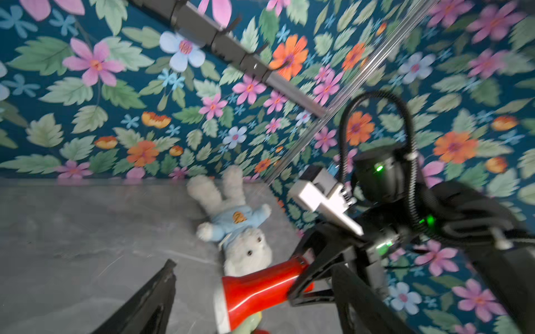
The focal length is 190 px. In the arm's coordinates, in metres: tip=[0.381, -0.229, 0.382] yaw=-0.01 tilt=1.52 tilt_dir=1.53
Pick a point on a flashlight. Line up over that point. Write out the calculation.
Flashlight: pixel (254, 291)
Spot straight below the gripper: below the picture
Error right in the picture ≈ 0.053 m
Error up in the picture ≈ 0.044 m
Picture right, in the arm's axes = (cos(yaw), sin(yaw)) = (cos(-0.01), sin(-0.01)) = (1.000, -0.010)
Picture up, in the arm's axes = (-sin(yaw), cos(yaw)) = (0.010, 1.000)
Move = error right × picture right + error up × picture up = 0.053 × (1.000, -0.010) + 0.044 × (0.010, 1.000) = (0.053, 0.043) m
Goal = tip + move = (0.381, -0.229) + (0.053, 0.043) = (0.434, -0.186) m
Distance to move = √(0.053² + 0.043²) = 0.068 m
Lined up to begin with (within 0.02 m)? 0.068 ≥ 0.02, so no
